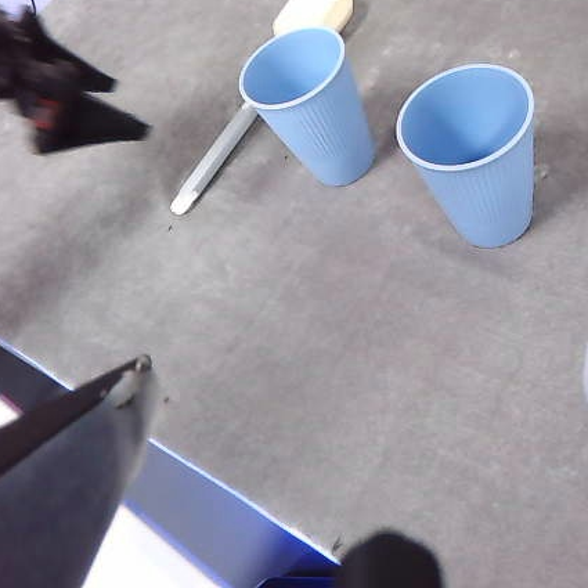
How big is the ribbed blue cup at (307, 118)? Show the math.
Real size ≈ 11.8 cm
Edge pixels: (282, 36), (327, 184)
Size in pixels = √((327 − 282)² + (184 − 36)²) = 155 px
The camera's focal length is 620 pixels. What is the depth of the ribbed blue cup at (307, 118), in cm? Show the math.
Distance = focal length × real size ÷ size in pixels = 620 × 11.8 ÷ 155 = 47.2 cm
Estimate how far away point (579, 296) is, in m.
0.399
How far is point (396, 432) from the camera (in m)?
0.392
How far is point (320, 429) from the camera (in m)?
0.410
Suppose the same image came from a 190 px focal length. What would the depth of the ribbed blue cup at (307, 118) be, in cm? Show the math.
Distance = focal length × real size ÷ size in pixels = 190 × 11.8 ÷ 155 = 14.5 cm
